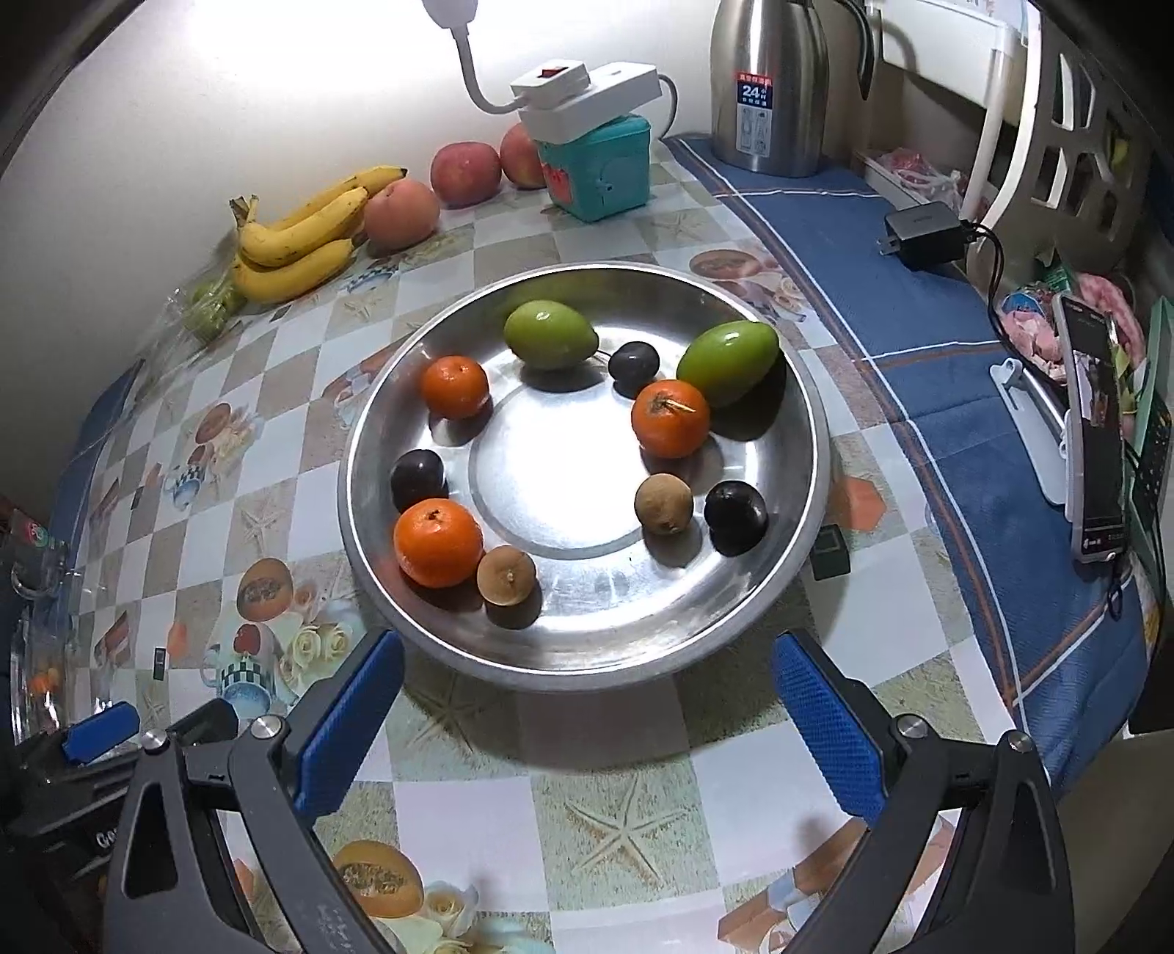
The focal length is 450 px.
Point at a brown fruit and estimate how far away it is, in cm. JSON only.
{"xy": [662, 498], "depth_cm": 18.5}
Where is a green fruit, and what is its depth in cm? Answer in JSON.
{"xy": [548, 336], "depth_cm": 22.6}
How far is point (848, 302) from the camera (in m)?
0.253
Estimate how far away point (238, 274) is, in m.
0.337
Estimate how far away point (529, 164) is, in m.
0.342
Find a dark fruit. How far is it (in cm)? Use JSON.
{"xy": [735, 508], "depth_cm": 18.1}
